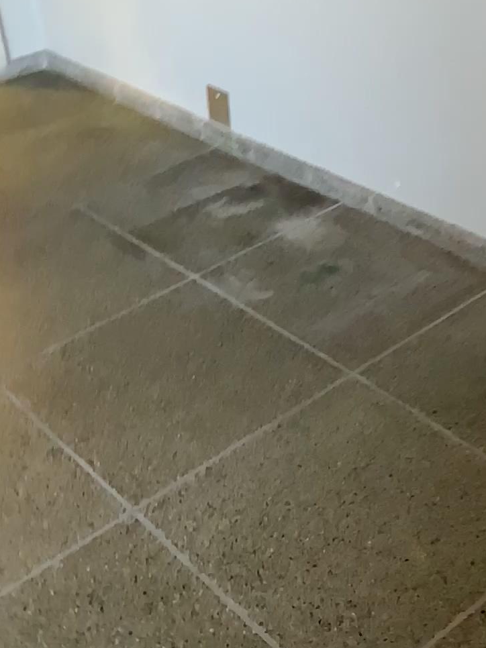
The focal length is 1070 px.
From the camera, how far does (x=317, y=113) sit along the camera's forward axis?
3.45 m

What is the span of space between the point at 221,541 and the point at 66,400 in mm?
677

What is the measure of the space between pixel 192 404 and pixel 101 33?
2.20 m

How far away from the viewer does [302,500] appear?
2417 mm

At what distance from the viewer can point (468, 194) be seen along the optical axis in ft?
10.1

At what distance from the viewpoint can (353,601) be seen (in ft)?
7.11

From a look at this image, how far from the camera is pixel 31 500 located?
2.51 m

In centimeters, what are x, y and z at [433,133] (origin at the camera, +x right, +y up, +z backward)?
(56, 55, -307)

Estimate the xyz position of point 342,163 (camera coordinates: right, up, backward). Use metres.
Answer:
(0.33, 0.52, -3.45)

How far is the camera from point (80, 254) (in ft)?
11.3

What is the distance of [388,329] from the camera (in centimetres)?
291

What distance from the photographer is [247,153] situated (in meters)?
3.83

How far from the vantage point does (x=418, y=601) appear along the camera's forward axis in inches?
84.5

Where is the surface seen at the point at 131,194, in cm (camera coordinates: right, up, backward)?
(-39, 46, -374)
